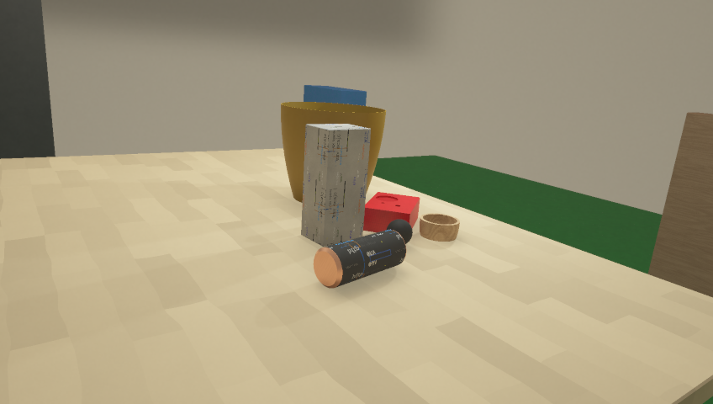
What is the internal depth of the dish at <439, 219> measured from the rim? Approximately 2.3 cm.
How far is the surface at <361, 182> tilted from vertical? Approximately 0°.
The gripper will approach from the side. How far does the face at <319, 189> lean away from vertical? Approximately 0°.
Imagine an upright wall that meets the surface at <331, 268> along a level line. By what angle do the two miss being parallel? Approximately 0°.
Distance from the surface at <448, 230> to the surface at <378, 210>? Approximately 12.2 cm.
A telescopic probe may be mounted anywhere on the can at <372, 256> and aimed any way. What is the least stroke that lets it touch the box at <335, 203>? Approximately 8.1 cm.
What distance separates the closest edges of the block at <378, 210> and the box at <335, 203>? Approximately 2.5 cm.
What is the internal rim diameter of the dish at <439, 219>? Approximately 5.9 cm.
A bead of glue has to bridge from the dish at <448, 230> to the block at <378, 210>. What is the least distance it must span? Approximately 1.4 cm.
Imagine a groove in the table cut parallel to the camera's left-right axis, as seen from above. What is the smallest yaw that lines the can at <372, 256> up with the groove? Approximately 46°.
